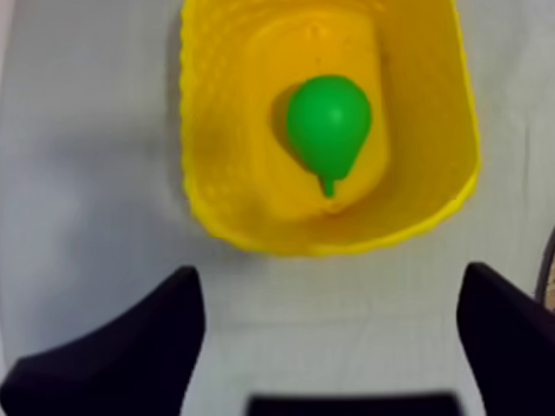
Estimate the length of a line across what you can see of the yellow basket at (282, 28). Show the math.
Real size ≈ 19.0 cm
Edge pixels: (182, 115), (474, 115)
Size in the image = 474 - 182 = 292 px
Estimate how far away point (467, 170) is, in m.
0.28
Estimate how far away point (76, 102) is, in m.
0.39
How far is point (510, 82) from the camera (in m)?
0.40
